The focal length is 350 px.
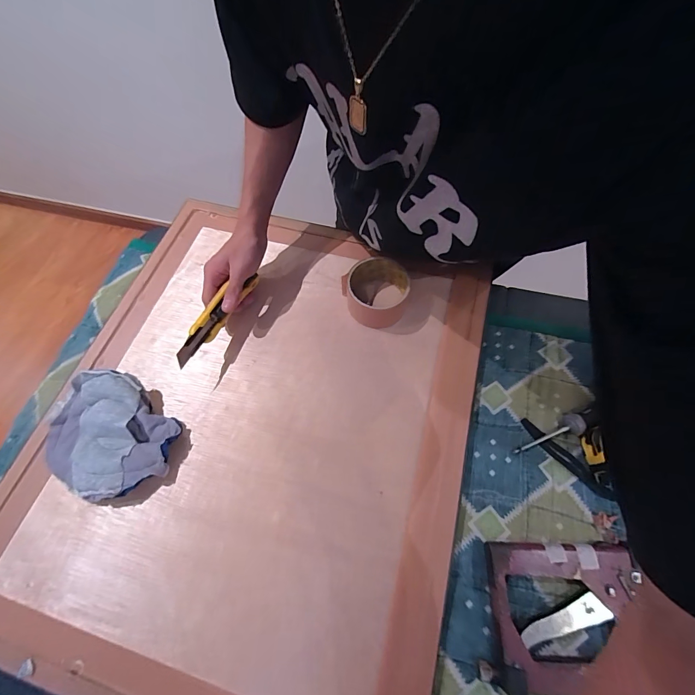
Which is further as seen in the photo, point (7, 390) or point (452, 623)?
point (7, 390)

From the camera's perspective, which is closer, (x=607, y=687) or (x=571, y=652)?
(x=607, y=687)

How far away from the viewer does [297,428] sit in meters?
0.43

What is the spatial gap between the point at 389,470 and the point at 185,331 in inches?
13.07

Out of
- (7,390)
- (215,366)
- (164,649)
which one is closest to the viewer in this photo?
(164,649)

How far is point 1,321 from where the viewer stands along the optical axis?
55.86 inches

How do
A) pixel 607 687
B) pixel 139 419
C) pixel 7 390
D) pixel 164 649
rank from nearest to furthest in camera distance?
pixel 607 687 → pixel 164 649 → pixel 139 419 → pixel 7 390

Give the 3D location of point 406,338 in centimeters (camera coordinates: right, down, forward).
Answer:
(7.9, -1.2, 47.9)

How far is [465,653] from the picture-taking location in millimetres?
338

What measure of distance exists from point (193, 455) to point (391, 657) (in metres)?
0.29

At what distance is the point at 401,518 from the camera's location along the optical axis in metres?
0.38

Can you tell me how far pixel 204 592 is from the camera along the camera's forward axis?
13.99 inches

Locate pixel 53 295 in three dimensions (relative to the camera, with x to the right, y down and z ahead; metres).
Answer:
(-1.244, -0.219, 1.501)

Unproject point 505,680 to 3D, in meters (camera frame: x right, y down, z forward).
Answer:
(0.140, 0.295, 0.314)

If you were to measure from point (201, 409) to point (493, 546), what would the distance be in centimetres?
36.2

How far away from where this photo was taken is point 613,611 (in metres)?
0.34

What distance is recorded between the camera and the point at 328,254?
545mm

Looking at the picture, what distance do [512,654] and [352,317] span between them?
1.293ft

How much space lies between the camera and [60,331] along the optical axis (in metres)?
1.46

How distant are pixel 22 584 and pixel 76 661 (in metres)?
0.10

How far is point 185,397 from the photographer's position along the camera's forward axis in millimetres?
453

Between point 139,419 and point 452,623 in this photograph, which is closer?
point 452,623

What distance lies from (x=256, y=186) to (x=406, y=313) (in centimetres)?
25.8
